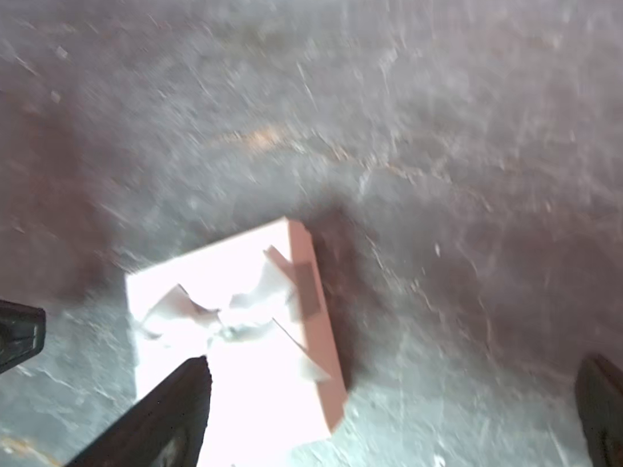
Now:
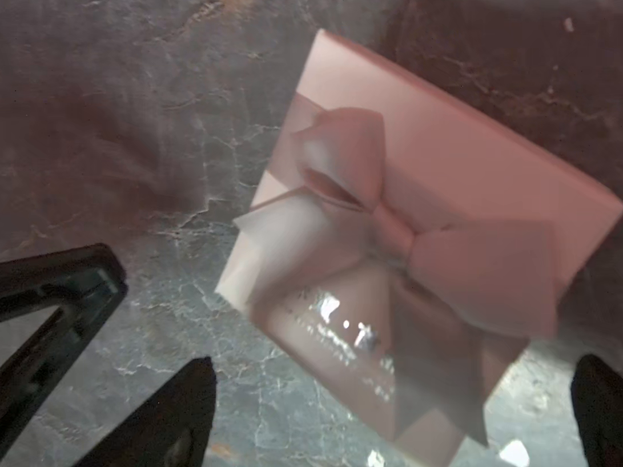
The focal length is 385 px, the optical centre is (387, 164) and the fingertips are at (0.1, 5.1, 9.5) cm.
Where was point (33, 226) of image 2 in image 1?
[15, 218]
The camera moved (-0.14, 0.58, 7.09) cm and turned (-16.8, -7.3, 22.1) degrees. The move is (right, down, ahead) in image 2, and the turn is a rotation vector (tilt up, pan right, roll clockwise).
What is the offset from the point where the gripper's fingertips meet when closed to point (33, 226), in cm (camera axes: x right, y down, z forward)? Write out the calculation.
In image 1: (15, 218)
Lens distortion: small
Corrected for the turn = (15, 218) rotated by (16.8, 7.3, -22.1) degrees = (132, 217)
Parallax in x = 132 - 33 = 99 px
Pixels from centre = 132 - 387 = -255 px
Depth = (focal length * move right - pixels from centre * move ahead) / parallax = (385 * (-0.14) - (-255) * 7.09) / 99 = (-53.9 - (-1807.95)) / 99 = 1754.05 / 99 = 17.7 cm
Right of the camera ≈ -16.3 cm
Down from the camera ≈ 2.7 cm
Offset = (right, down, depth) - fingertips = (-16.3, 2.7, 17.7) - (0.1, 5.1, 9.5) = (-16.4, -2.4, 8.2) cm
Is that point where the fingertips would close? no
